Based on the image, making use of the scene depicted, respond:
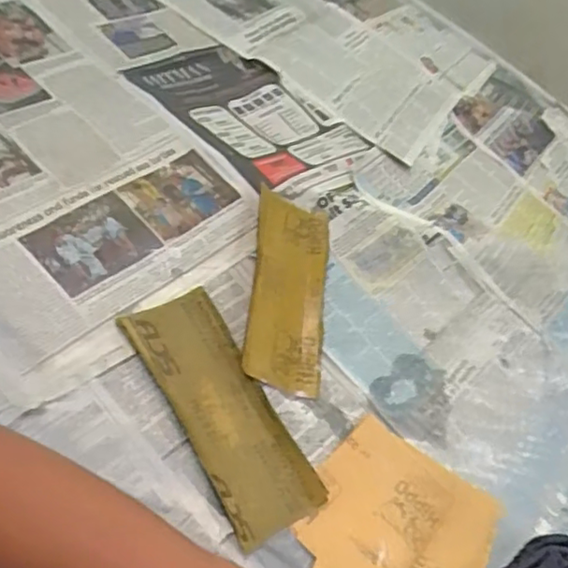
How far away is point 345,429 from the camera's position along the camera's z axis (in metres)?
0.604

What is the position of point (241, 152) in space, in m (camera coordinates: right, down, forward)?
(-0.048, -0.150, 0.733)

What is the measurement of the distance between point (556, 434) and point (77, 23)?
74.3 cm

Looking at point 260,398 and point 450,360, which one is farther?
point 450,360

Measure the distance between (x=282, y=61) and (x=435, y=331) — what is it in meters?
0.455

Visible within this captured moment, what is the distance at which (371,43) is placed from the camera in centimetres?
104.4

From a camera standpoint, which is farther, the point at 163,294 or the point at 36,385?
the point at 163,294

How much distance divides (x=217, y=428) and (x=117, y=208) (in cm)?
24.3

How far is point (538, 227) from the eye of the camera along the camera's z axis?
0.922 metres

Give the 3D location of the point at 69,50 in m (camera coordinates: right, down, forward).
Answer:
(-0.250, -0.272, 0.751)

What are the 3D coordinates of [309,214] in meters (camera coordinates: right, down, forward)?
(0.028, -0.077, 0.714)

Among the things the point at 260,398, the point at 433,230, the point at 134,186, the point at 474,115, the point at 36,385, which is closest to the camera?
the point at 36,385

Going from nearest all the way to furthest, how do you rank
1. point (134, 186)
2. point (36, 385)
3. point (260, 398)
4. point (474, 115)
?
1. point (36, 385)
2. point (260, 398)
3. point (134, 186)
4. point (474, 115)

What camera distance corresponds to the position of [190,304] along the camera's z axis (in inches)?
23.85

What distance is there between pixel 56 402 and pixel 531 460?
0.473 meters

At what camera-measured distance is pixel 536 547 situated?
55.3 centimetres

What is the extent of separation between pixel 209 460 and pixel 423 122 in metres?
0.637

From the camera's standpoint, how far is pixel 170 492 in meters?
0.517

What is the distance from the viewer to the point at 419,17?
1.246 meters

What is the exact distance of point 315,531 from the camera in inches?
21.33

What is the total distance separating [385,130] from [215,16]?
11.45 inches

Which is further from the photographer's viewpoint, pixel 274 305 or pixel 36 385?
pixel 274 305

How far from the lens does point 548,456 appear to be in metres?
0.672
